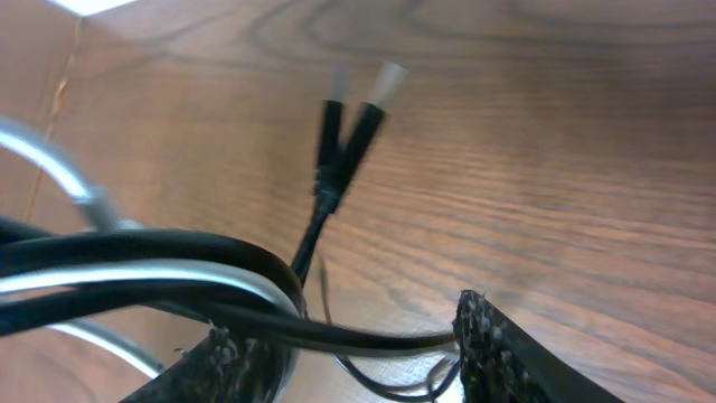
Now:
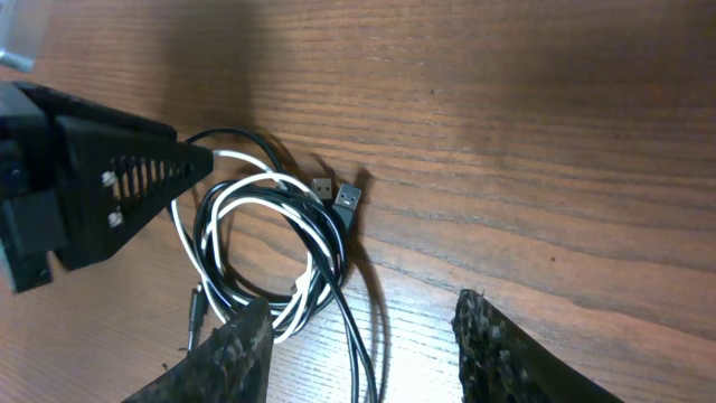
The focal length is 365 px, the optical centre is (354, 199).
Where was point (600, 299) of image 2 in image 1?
out of view
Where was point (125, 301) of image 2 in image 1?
hidden
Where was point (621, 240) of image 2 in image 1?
out of view
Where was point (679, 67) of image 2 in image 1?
out of view
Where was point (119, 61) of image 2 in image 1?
[307, 128]
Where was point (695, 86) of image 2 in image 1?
out of view
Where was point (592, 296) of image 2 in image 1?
out of view
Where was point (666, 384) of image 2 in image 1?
out of view
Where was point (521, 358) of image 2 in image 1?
on the gripper
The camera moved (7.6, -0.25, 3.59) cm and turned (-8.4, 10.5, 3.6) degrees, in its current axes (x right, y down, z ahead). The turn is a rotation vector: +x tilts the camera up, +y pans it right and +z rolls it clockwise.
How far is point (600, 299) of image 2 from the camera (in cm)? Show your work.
Same point in image 1: out of view, so can't triangulate
Estimated depth ≈ 17.5 cm
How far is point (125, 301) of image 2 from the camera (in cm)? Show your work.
Same point in image 1: hidden, so can't triangulate
Estimated depth ≈ 28.8 cm
